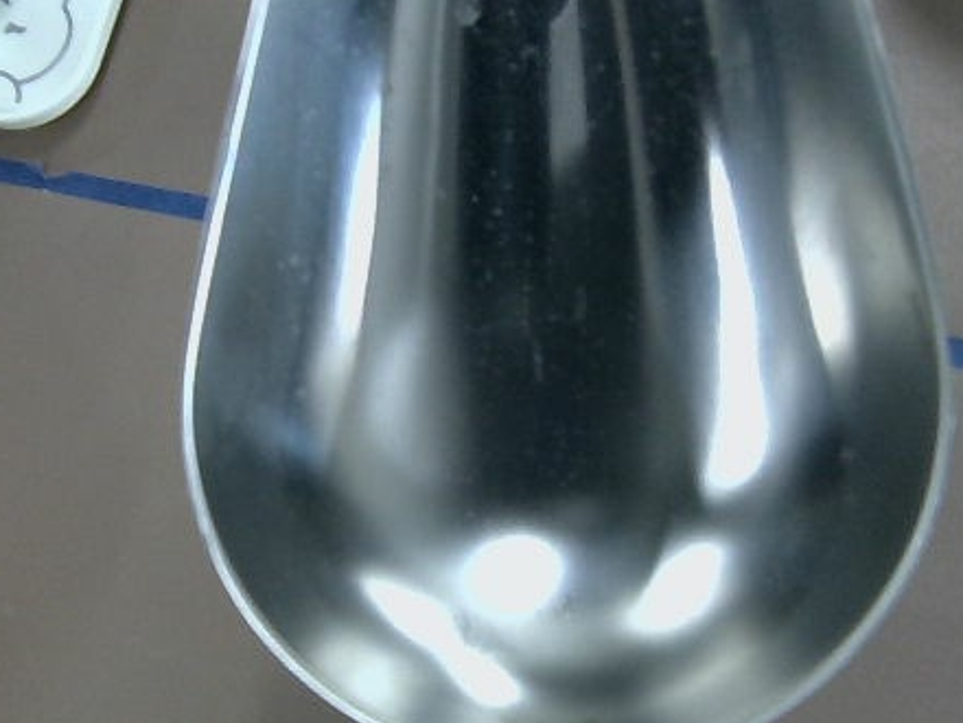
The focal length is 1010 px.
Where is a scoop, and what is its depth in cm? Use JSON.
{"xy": [567, 406], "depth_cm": 16.9}
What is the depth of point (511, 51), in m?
0.18
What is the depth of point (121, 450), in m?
0.36
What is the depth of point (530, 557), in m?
0.17
